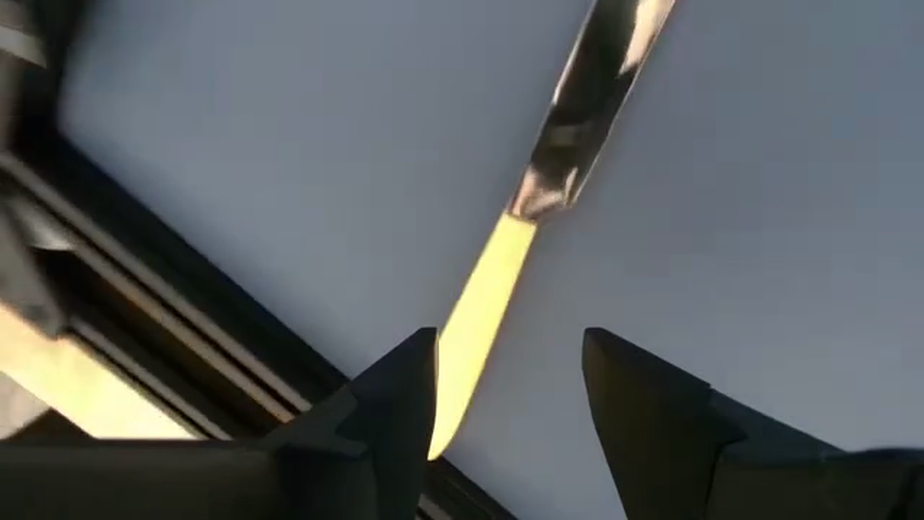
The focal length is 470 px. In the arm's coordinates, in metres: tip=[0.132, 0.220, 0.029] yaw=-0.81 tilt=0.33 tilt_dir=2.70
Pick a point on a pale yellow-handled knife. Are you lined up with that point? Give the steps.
Pale yellow-handled knife: at (491, 291)
Going straight down, the gripper lands at: (532, 287)
Offset right in the picture: about -0.011 m
Offset up in the picture: about -0.002 m
Picture right, in the arm's axes = (cos(yaw), sin(yaw)) = (cos(-0.81), sin(-0.81)) = (0.689, -0.724)
Picture up, in the arm's axes = (-sin(yaw), cos(yaw)) = (0.724, 0.689)
Move = offset right * picture right + offset up * picture up = -0.011 * (0.689, -0.724) + (-0.002) * (0.724, 0.689) = (-0.009, 0.007) m
Target = tip + move = (0.132, 0.220) + (-0.009, 0.007) = (0.123, 0.227) m
Length of the move = sqrt((-0.009)^2 + 0.007^2) = 0.011 m
Lined up (within 0.02 m)? 0.011 < 0.02, so yes
